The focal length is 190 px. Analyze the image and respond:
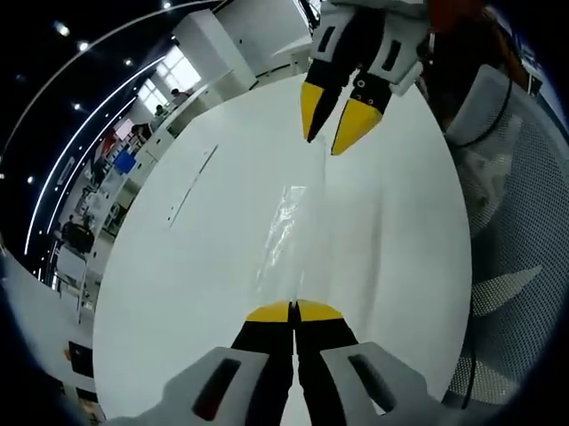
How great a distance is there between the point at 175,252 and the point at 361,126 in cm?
40.3

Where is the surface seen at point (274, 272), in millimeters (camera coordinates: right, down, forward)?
(-20, 75, 235)

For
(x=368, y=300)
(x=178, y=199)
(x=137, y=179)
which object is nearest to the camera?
(x=368, y=300)

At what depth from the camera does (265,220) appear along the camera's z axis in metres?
0.288

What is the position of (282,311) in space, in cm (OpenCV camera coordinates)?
(-0.4, 5.2, 9.2)

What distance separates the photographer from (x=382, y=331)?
0.479 ft

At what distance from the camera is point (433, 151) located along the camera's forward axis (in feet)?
0.728

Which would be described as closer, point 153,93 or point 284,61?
point 284,61

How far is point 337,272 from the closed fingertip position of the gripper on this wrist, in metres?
0.097

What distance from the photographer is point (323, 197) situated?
0.870 ft

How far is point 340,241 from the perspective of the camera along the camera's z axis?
220mm

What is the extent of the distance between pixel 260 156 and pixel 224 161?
0.389ft

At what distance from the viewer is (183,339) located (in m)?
0.227

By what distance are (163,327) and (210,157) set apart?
1.521 ft

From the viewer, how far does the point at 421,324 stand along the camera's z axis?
0.130 metres

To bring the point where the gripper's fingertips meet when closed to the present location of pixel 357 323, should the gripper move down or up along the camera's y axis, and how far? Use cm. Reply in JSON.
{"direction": "down", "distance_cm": 6.2}

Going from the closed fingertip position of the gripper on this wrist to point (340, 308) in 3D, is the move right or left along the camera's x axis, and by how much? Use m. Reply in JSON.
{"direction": "right", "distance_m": 0.057}

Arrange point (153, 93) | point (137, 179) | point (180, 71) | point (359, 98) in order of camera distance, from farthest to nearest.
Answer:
1. point (153, 93)
2. point (180, 71)
3. point (137, 179)
4. point (359, 98)

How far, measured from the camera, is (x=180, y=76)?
139.56 inches

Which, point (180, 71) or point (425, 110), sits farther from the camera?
point (180, 71)

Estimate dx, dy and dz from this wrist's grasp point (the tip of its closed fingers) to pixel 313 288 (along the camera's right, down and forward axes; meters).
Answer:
(0.030, 0.035, 0.079)

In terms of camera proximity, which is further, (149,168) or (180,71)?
(180,71)

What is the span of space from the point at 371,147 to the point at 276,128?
0.249m

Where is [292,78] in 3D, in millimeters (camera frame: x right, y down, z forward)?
(13, -565, 633)

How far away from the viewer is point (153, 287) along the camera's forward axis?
0.323m

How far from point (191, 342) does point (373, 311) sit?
0.892 feet

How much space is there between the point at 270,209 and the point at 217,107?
2.930 ft
